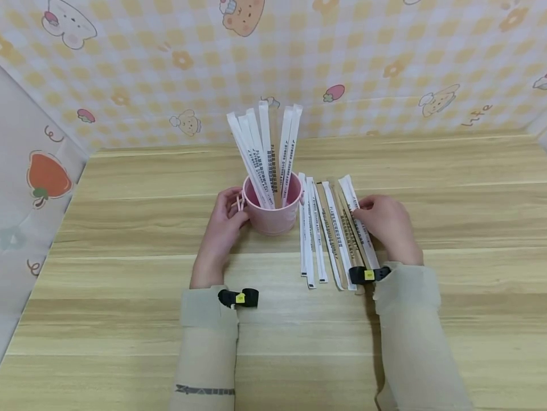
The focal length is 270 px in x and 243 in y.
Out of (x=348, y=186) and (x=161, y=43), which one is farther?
(x=348, y=186)

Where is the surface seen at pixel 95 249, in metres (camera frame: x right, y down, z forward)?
(-0.336, 0.092, 0.474)

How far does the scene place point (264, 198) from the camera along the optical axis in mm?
450

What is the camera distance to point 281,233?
494 mm

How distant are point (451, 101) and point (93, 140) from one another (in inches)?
30.35

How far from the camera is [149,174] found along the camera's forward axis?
0.563m

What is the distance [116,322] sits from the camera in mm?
411

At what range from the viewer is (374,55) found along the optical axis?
466mm

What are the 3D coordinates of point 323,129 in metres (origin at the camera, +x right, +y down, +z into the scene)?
(0.112, -0.190, 0.614)

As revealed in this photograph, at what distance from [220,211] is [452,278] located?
1.297ft

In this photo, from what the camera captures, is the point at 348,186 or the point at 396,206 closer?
the point at 396,206

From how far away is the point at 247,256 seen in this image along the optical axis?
0.474 meters

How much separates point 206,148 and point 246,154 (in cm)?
26.7

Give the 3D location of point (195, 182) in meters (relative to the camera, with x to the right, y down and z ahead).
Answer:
(-0.168, -0.055, 0.560)

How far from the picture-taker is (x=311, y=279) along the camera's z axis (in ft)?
1.469

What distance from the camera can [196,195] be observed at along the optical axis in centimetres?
54.1

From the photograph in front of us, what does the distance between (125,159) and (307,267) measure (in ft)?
1.588

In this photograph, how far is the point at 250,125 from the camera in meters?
0.397

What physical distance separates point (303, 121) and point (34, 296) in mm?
634

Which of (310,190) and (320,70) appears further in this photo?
(310,190)

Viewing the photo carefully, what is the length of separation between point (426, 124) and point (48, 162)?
79.0 cm
